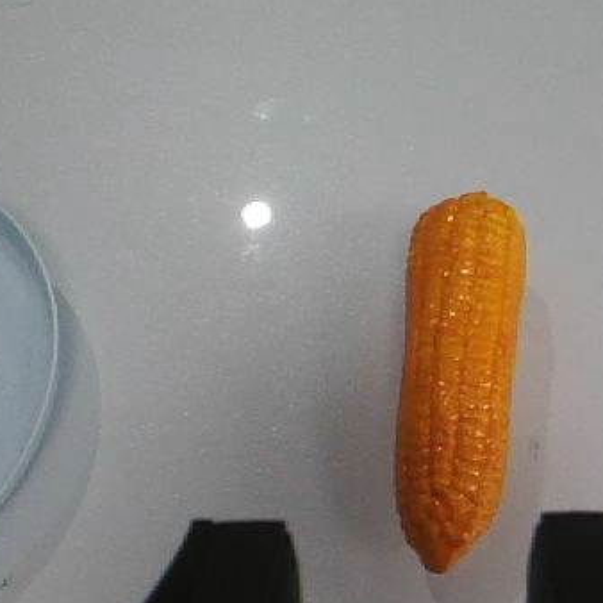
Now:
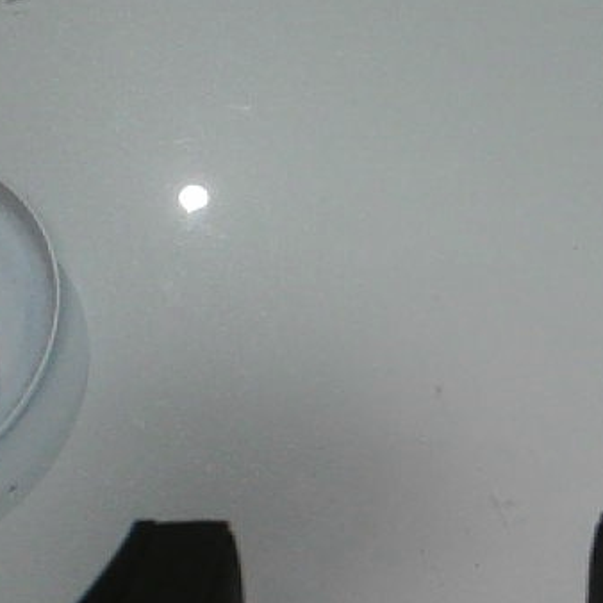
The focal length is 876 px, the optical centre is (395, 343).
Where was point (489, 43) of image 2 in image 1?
[578, 6]
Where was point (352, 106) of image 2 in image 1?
[411, 91]
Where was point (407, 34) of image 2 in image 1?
[476, 1]
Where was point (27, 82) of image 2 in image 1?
[29, 84]
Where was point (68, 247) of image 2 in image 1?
[74, 277]
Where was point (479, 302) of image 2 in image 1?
[579, 328]
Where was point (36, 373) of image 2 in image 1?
[33, 434]
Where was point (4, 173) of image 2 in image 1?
[1, 192]
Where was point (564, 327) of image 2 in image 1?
out of view
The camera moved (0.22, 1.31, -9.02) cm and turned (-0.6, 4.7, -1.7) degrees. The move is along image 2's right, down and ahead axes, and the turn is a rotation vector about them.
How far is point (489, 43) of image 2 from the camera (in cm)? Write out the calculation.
Match in image 1: (578, 6)
Lens distortion: small
With the camera's turn undone = (578, 6) rotated by (0.6, -4.7, 1.7) degrees = (515, 5)
Disparity in y = 5 - 43 = -38 px
Pixels from centre = 5 - 343 = -338 px
Depth = (focal length * move down - pixels from centre * move ahead) / disparity = (876 * 1.31 - (-338) * (-9.02)) / (-38) = (1147.56 - 3048.76) / (-38) = -1901.2 / (-38) = 50.0 cm
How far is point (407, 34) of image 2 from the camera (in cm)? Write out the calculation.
Match in image 1: (476, 1)
Lens distortion: small
With the camera's turn undone = (476, 1) rotated by (0.6, -4.7, 1.7) degrees = (414, -6)
Disparity in y = -6 - 34 = -40 px
Pixels from centre = -6 - 343 = -349 px
Depth = (focal length * move down - pixels from centre * move ahead) / disparity = (876 * 1.31 - (-349) * (-9.02)) / (-40) = (1147.56 - 3147.98) / (-40) = -2000.42 / (-40) = 50.0 cm
